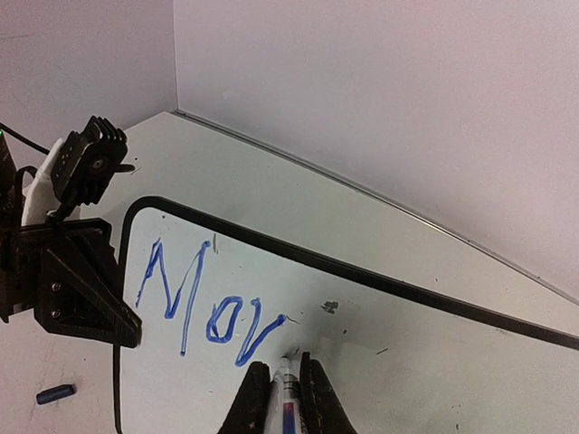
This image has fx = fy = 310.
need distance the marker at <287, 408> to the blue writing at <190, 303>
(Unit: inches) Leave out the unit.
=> 3.6
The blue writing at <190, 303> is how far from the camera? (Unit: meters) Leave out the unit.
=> 0.148
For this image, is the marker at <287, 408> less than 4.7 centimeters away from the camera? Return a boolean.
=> False
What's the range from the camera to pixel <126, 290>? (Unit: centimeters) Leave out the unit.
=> 16.0
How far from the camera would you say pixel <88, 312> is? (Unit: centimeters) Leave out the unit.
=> 16.9
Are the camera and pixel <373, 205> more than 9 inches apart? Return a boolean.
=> True
